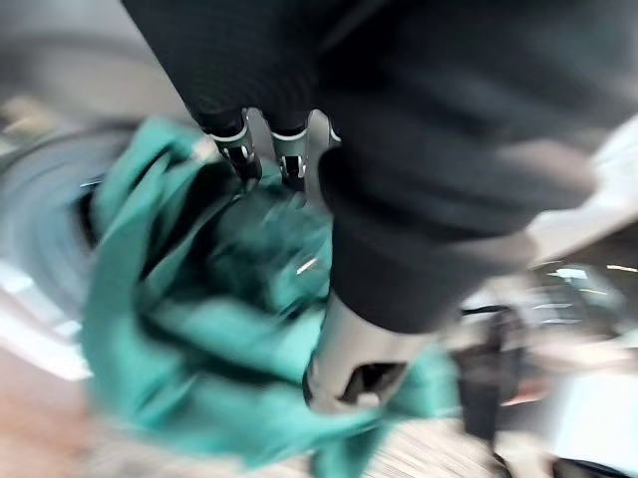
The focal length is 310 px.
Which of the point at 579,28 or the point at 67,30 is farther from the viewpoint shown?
the point at 67,30

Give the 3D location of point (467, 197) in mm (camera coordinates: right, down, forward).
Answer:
(32, -14, 72)

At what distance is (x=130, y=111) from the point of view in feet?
0.658

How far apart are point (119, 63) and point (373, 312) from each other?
0.208m

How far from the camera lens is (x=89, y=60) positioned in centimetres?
18.3

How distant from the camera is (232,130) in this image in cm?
12.3

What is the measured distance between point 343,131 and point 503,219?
45 mm

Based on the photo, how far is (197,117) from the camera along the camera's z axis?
11.1 cm

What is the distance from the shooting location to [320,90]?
7.3cm

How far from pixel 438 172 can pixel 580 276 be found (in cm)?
27.1

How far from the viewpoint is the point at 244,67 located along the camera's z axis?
0.247 ft

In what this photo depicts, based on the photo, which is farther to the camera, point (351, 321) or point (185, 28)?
point (351, 321)

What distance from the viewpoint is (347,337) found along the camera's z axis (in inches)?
4.39

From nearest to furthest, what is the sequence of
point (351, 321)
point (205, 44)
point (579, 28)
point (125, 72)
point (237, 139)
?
point (579, 28) < point (205, 44) < point (351, 321) < point (237, 139) < point (125, 72)

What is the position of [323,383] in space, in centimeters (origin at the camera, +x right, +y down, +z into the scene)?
(-0.1, 5.4, 13.2)

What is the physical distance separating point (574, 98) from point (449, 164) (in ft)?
0.073

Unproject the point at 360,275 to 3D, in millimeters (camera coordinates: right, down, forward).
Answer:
(10, 5, 93)

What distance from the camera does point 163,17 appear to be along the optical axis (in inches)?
2.55

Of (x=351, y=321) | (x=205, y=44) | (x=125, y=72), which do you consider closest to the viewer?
(x=205, y=44)

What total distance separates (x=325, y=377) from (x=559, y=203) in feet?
0.333

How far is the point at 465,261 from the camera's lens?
0.267ft

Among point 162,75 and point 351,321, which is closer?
point 351,321

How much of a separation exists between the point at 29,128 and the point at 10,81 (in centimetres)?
2.8
